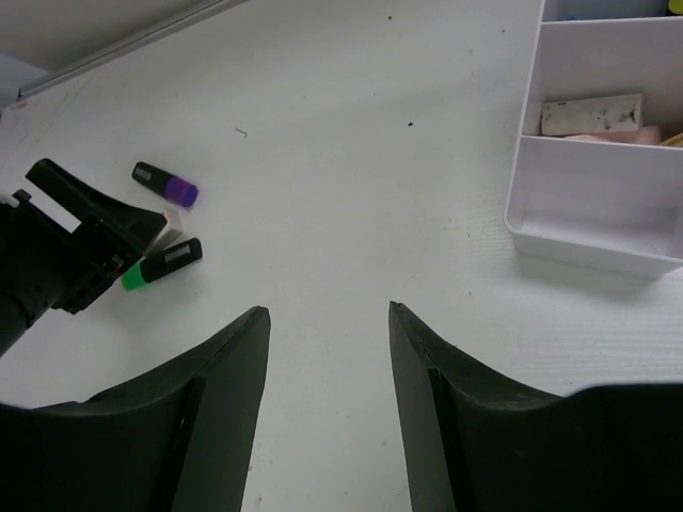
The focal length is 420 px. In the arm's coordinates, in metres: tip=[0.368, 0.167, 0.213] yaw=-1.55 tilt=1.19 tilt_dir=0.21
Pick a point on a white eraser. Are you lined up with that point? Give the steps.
White eraser: at (608, 114)
Going straight down, the gripper lands at: (450, 344)
Error right in the picture ≈ 0.117 m
Error up in the picture ≈ 0.123 m
Picture right, in the arm's axes = (cos(yaw), sin(yaw)) = (cos(-1.55), sin(-1.55)) = (0.021, -1.000)
Picture up, in the arm's axes = (-sin(yaw), cos(yaw)) = (1.000, 0.021)
Move = error right × picture right + error up × picture up = 0.117 × (0.021, -1.000) + 0.123 × (1.000, 0.021) = (0.125, -0.114) m
Target = tip + move = (0.368, 0.167) + (0.125, -0.114) = (0.493, 0.053) m
Distance to move = √(0.125² + (-0.114)²) = 0.169 m
Lined up (within 0.02 m)? 0.169 ≥ 0.02, so no
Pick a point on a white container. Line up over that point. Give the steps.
White container: at (599, 205)
Going straight down, the gripper lands at: (450, 344)
Error right in the picture ≈ 0.108 m
Error up in the picture ≈ 0.085 m
Picture right, in the arm's axes = (cos(yaw), sin(yaw)) = (cos(-1.55), sin(-1.55)) = (0.021, -1.000)
Picture up, in the arm's axes = (-sin(yaw), cos(yaw)) = (1.000, 0.021)
Move = error right × picture right + error up × picture up = 0.108 × (0.021, -1.000) + 0.085 × (1.000, 0.021) = (0.087, -0.106) m
Target = tip + move = (0.368, 0.167) + (0.087, -0.106) = (0.455, 0.061) m
Distance to move = √(0.087² + (-0.106)²) = 0.137 m
Lined up to begin with (within 0.02 m)? 0.137 ≥ 0.02, so no
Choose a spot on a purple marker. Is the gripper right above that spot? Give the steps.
Purple marker: at (164, 184)
Going straight down, the gripper lands at: (450, 344)
Error right in the picture ≈ -0.285 m
Error up in the picture ≈ 0.181 m
Picture right, in the arm's axes = (cos(yaw), sin(yaw)) = (cos(-1.55), sin(-1.55)) = (0.021, -1.000)
Picture up, in the arm's axes = (-sin(yaw), cos(yaw)) = (1.000, 0.021)
Move = error right × picture right + error up × picture up = -0.285 × (0.021, -1.000) + 0.181 × (1.000, 0.021) = (0.175, 0.289) m
Target = tip + move = (0.368, 0.167) + (0.175, 0.289) = (0.543, 0.456) m
Distance to move = √(0.175² + 0.289²) = 0.338 m
Lined up (within 0.02 m)? 0.338 ≥ 0.02, so no
